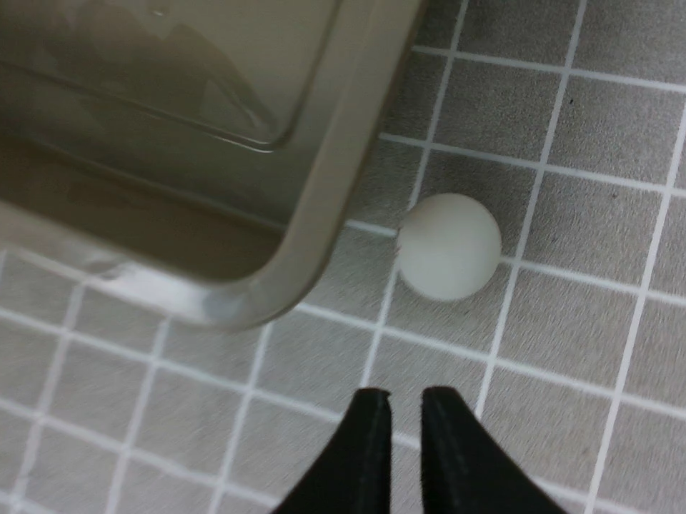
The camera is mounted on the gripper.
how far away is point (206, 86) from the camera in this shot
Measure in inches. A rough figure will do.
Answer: The depth of point (206, 86) is 12 in.
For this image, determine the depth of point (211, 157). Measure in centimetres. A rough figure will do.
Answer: In camera coordinates, point (211, 157) has a depth of 30 cm.
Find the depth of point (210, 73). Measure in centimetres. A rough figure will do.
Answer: The estimated depth of point (210, 73) from the camera is 30 cm.
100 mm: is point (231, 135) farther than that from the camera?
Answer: yes
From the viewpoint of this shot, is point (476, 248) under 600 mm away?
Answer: yes
